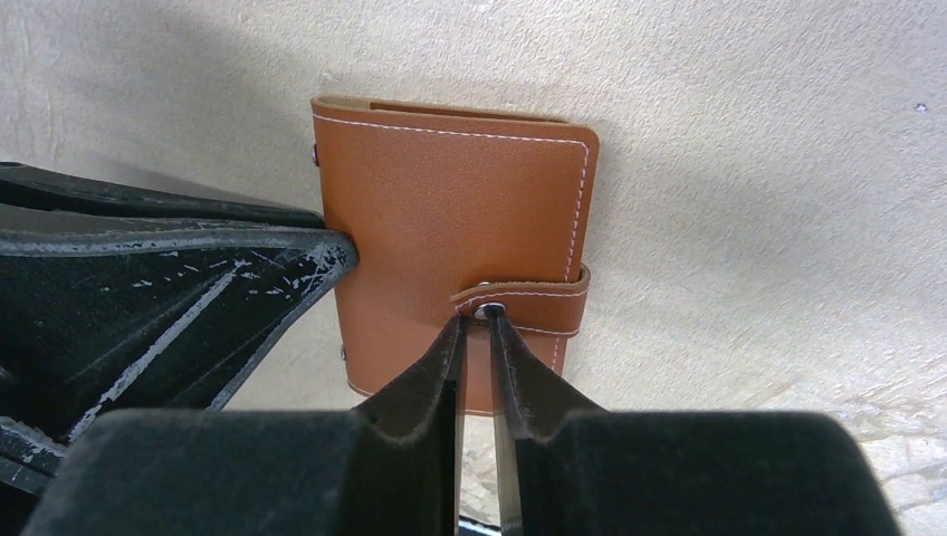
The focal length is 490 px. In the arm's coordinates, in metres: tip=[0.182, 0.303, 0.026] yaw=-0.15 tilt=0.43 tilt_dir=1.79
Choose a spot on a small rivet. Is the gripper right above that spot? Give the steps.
Small rivet: pixel (481, 307)
Spot straight below the gripper: (477, 324)
Error right in the picture ≈ 0.001 m
Error up in the picture ≈ 0.006 m
Picture right, in the arm's axes = (cos(yaw), sin(yaw)) = (cos(-0.15), sin(-0.15)) = (0.989, -0.149)
Picture up, in the arm's axes = (-sin(yaw), cos(yaw)) = (0.149, 0.989)
Move = error right × picture right + error up × picture up = 0.001 × (0.989, -0.149) + 0.006 × (0.149, 0.989) = (0.002, 0.006) m
Goal = tip + move = (0.182, 0.303) + (0.002, 0.006) = (0.184, 0.309) m
Length of the move = √(0.002² + 0.006²) = 0.006 m
Lined up (within 0.02 m)? 0.006 < 0.02, so yes
